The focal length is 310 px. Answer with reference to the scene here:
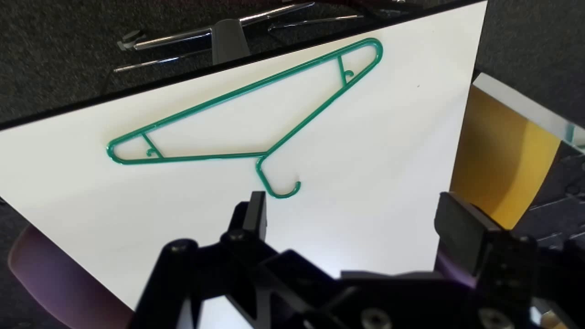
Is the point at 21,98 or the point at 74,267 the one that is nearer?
the point at 74,267

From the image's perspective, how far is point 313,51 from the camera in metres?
0.419

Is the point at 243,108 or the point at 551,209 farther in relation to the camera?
the point at 551,209

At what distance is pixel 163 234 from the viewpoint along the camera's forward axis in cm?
57.9

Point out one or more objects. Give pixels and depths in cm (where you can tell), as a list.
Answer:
- purple chair (64, 283): 62.7 cm
- whole hanger (267, 154)

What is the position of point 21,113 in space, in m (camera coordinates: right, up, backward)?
(-0.954, 0.181, -1.121)

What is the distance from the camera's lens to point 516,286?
3.28 inches

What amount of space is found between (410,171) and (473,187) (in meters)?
0.345

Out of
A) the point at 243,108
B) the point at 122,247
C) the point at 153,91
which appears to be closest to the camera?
the point at 153,91

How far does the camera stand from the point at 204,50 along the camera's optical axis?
1.090 m

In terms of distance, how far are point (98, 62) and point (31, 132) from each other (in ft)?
2.539

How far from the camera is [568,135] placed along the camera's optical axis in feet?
1.227

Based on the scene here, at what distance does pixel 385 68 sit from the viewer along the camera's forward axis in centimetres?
45.8

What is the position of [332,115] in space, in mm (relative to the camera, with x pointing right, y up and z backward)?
(70, 77, -491)

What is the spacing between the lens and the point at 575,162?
171.0 cm

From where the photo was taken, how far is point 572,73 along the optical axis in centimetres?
151.1

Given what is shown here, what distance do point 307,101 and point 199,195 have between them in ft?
0.801

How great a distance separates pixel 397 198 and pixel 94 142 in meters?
0.553
